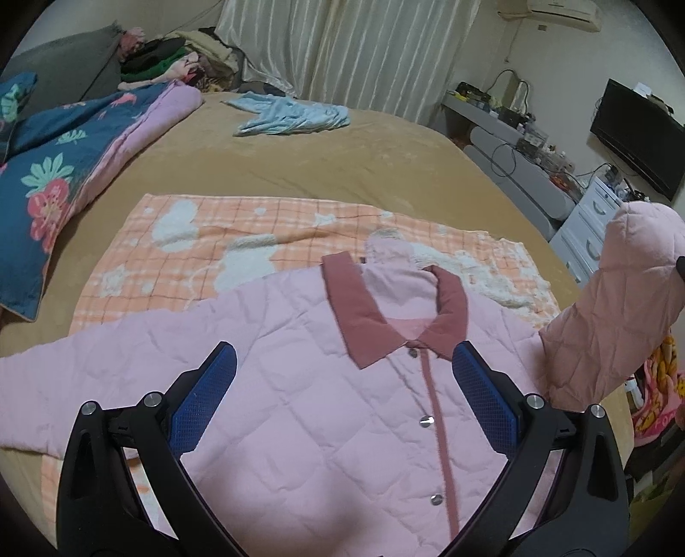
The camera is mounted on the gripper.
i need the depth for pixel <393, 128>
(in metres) 1.130 m.
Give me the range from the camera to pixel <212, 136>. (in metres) 0.692 m.
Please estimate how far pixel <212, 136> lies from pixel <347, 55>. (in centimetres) 189.9 cm.
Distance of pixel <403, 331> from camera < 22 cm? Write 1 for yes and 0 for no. 0
